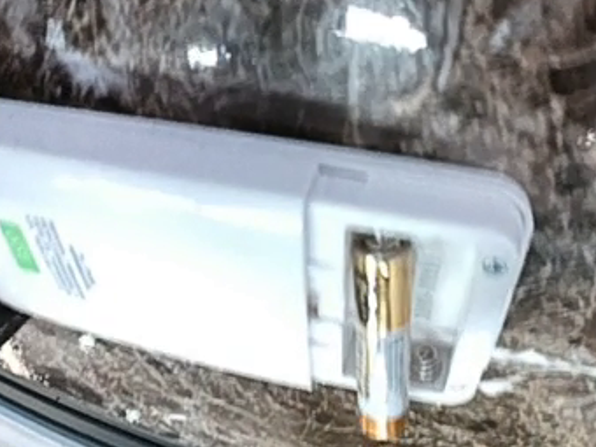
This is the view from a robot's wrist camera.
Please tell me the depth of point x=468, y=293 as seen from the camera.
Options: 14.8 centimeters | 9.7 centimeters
9.7 centimeters
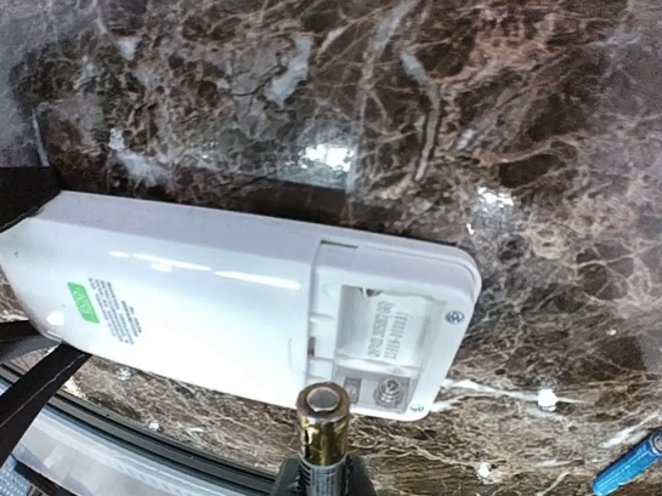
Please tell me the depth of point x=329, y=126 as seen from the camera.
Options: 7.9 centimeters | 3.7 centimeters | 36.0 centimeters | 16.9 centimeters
7.9 centimeters
